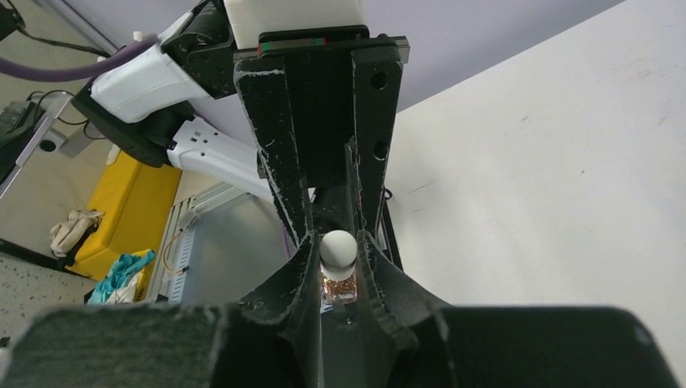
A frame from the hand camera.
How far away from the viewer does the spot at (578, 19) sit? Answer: 0.644 meters.
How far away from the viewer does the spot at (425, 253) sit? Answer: 0.508 meters.
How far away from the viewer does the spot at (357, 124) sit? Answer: 0.159 meters.
